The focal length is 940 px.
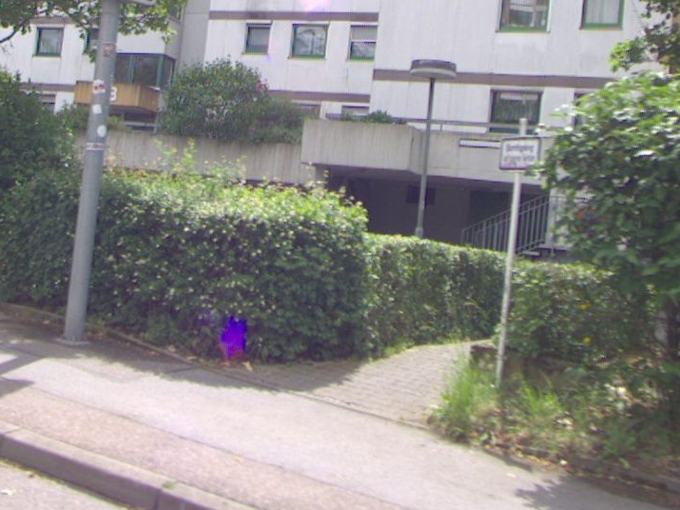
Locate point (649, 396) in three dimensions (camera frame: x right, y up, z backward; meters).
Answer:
(1.98, -0.87, -6.43)

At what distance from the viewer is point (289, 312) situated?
7.53 m

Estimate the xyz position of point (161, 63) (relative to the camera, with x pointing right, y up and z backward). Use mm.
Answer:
(-6850, 7008, -34920)

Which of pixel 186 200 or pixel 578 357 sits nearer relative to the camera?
pixel 578 357

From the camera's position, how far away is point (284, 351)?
763 cm

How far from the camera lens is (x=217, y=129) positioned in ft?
82.9

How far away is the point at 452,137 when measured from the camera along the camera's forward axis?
73.3 ft

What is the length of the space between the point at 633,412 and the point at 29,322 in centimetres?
471

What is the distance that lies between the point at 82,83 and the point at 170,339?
2894 centimetres

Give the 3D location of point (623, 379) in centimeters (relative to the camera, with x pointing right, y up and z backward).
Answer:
(175, -74, -620)

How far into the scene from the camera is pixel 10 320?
7.73 meters

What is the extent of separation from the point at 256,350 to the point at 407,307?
200 cm

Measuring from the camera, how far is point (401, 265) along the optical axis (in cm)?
917

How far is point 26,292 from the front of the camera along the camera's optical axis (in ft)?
27.4

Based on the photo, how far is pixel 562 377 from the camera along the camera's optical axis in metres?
6.85

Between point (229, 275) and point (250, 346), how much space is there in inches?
24.5

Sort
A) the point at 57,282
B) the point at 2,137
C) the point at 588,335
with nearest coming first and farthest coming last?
the point at 588,335
the point at 57,282
the point at 2,137

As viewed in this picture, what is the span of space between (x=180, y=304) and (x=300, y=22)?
26997 millimetres

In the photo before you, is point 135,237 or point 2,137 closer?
point 135,237

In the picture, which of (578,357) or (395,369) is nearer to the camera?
(578,357)

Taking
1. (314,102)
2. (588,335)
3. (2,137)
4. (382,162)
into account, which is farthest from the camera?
(314,102)

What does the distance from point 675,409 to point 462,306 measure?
468cm

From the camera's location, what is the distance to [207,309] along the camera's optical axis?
292 inches
